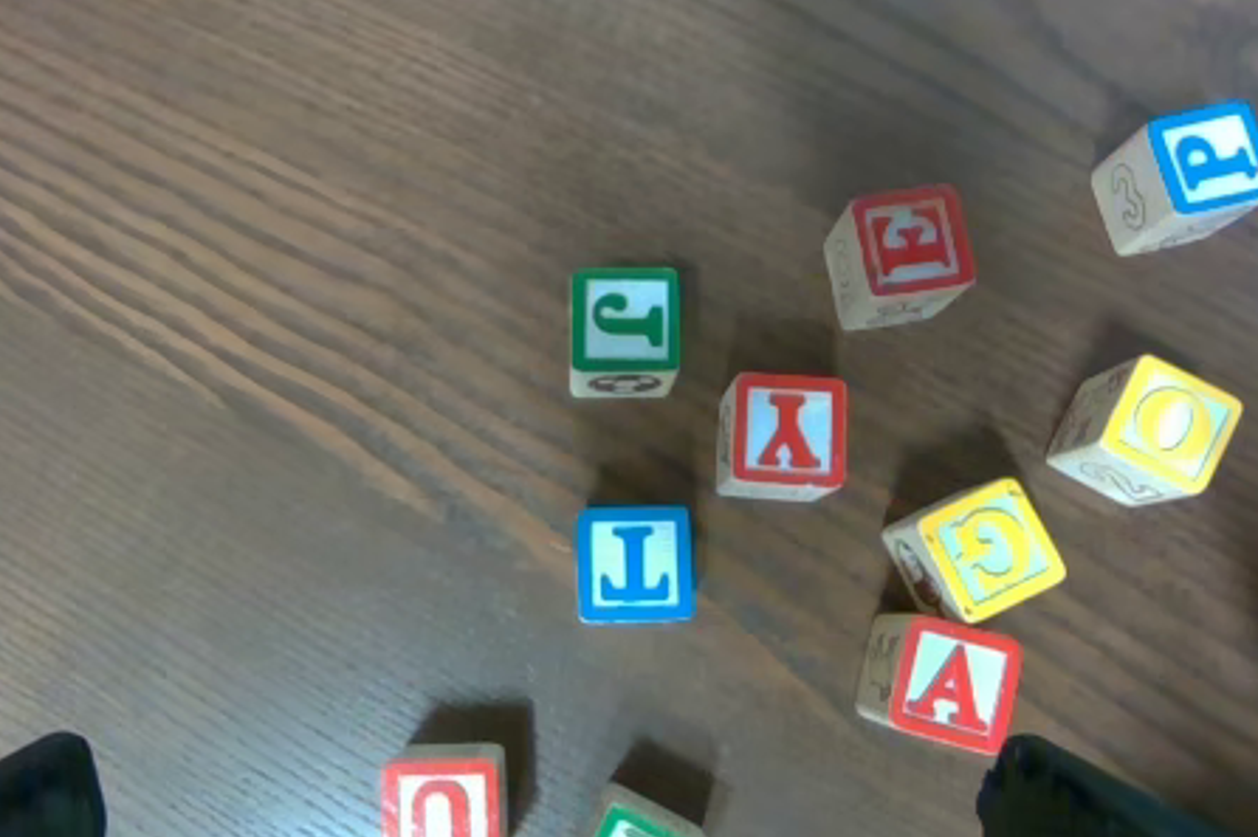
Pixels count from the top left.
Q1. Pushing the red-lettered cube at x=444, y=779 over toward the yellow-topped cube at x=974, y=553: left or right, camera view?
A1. Right

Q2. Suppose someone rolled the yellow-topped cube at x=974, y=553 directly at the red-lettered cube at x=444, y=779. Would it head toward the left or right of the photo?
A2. Left

